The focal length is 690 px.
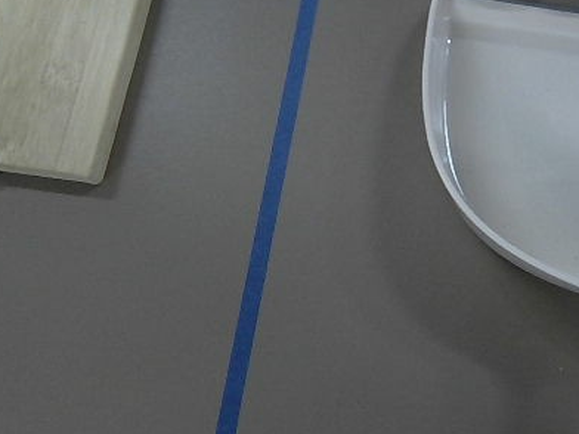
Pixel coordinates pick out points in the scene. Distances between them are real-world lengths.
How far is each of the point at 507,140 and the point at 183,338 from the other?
0.656 feet

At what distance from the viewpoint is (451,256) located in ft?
1.16

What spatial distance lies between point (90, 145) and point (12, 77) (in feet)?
0.21

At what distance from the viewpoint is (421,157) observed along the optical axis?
1.200ft

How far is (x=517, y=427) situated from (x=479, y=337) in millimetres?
46

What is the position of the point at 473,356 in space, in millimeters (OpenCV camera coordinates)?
(92, 70, 340)

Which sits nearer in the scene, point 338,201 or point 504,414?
point 504,414

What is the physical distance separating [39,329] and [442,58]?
26.0 cm

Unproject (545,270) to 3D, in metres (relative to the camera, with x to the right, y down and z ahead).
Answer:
(0.112, 0.024, 0.293)

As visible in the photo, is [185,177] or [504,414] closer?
[504,414]

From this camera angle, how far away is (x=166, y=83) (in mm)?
400

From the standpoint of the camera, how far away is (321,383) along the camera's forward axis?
350 millimetres

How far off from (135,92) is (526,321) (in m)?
0.25

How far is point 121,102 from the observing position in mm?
396

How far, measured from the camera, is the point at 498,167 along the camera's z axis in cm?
35.7

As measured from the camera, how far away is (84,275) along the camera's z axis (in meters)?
0.38

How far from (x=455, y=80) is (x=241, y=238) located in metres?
0.15

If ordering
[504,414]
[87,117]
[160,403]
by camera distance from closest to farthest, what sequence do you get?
[504,414]
[160,403]
[87,117]

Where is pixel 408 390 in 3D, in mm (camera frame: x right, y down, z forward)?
(59, 86, 342)

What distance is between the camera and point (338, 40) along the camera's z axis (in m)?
0.39

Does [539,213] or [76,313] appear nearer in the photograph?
[539,213]

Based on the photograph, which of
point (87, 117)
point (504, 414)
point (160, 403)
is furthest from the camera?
point (87, 117)

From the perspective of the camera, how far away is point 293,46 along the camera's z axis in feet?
1.29
